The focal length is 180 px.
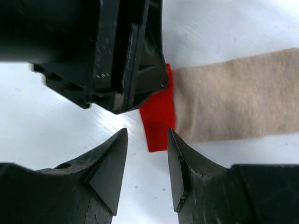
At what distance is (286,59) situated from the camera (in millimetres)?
179

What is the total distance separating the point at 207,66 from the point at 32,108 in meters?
0.208

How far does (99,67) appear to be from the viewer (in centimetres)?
8.5

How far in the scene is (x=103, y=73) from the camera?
0.088 metres

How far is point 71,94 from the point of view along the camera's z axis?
0.109m

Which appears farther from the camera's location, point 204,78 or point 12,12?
point 204,78

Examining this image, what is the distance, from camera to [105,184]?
8.4cm

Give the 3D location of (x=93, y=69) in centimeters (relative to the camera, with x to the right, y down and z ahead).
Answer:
(-2.7, -1.9, 8.4)

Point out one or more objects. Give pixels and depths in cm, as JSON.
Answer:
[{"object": "beige sock", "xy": [233, 100], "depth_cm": 18.8}, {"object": "flat red cuff", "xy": [157, 116], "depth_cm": 19.3}]

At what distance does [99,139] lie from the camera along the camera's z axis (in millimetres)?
210

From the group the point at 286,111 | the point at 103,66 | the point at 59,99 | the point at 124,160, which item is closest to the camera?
the point at 103,66

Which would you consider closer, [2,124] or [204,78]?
[204,78]

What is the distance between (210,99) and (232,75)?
0.108 feet

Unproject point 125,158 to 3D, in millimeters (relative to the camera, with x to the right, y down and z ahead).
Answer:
(-21, 36, 139)

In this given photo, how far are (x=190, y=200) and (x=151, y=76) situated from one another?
0.104 meters

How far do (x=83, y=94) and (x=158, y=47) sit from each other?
0.067 metres

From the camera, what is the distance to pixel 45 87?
0.707ft

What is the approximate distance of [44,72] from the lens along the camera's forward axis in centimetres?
12.0
